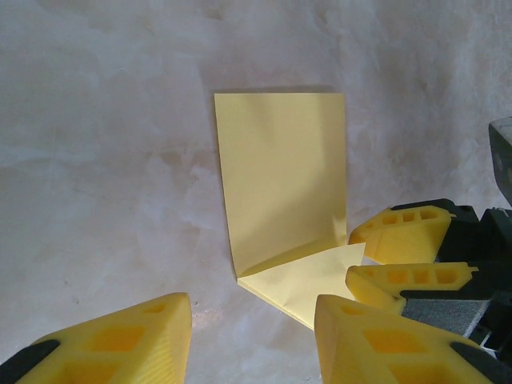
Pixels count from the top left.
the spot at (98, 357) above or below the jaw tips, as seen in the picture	below
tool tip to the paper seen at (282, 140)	11.9 cm
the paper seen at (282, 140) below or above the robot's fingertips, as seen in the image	above
